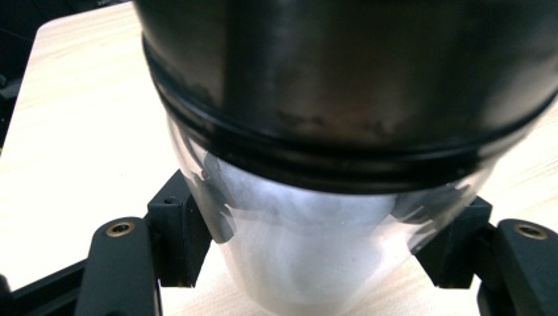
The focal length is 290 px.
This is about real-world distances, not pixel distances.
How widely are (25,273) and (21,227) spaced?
0.129 ft

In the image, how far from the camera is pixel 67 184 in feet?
0.746

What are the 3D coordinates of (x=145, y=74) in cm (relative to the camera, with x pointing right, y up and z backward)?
(-14.5, 9.1, -30.8)

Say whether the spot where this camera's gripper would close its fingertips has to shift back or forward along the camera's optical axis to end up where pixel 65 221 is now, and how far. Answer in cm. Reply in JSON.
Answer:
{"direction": "forward", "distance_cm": 9.3}

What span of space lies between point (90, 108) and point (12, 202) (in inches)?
4.12

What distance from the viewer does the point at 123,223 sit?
7.0cm

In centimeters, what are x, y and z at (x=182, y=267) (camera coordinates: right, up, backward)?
(-2.6, -2.9, -7.7)

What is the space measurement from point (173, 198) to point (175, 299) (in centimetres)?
12.0

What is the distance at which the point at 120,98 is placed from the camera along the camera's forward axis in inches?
11.30

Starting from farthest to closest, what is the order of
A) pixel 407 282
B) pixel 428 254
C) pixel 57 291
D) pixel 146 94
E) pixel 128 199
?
pixel 146 94 → pixel 128 199 → pixel 407 282 → pixel 428 254 → pixel 57 291

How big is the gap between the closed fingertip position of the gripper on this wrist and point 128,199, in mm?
161

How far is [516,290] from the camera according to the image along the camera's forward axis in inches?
2.21

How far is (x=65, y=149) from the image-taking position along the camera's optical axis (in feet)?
0.822

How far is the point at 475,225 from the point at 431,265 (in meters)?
0.017

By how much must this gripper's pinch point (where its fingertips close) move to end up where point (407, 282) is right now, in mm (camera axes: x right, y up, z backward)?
(65, -65, -52)

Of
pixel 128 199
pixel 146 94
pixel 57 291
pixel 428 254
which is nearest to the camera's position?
pixel 57 291

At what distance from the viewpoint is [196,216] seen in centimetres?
8.2

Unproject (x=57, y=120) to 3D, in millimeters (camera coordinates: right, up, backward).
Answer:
(-216, 37, -275)

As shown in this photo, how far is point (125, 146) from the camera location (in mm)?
247

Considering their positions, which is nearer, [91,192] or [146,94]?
[91,192]

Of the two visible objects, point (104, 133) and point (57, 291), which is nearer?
point (57, 291)

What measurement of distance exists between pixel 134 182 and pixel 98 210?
0.032 metres

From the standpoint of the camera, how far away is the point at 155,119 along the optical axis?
0.265 metres

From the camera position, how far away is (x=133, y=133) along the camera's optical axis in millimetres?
256

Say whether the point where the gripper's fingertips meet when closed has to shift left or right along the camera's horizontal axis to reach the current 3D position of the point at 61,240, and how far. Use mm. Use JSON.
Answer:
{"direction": "left", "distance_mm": 162}
